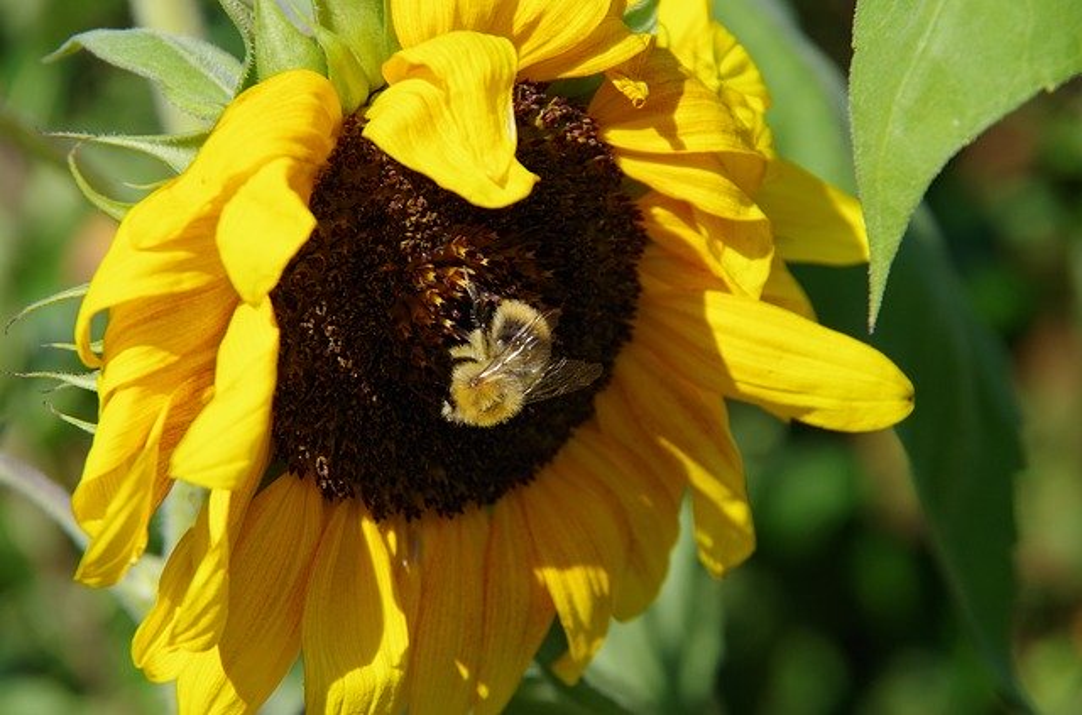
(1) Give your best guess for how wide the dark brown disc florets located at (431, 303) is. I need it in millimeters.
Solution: 55
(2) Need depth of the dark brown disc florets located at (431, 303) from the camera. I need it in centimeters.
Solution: 35.5
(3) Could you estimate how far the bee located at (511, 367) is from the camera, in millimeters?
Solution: 357
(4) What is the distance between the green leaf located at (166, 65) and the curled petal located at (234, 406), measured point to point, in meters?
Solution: 0.044
